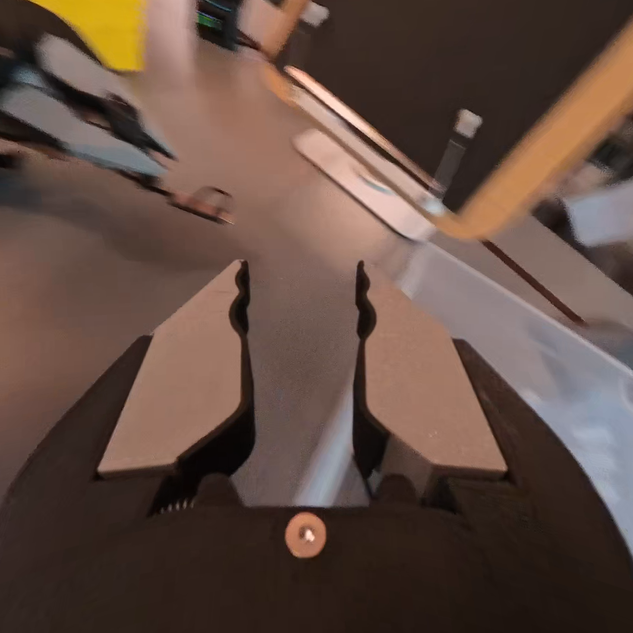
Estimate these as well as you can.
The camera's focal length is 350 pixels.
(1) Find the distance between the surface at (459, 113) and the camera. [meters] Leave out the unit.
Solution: 0.35
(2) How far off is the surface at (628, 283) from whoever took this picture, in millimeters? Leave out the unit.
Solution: 2218
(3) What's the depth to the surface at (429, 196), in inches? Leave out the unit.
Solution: 14
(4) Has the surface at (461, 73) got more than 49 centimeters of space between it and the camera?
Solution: no
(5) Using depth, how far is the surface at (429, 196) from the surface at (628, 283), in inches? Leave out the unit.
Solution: 102
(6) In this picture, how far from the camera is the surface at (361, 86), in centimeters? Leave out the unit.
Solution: 37
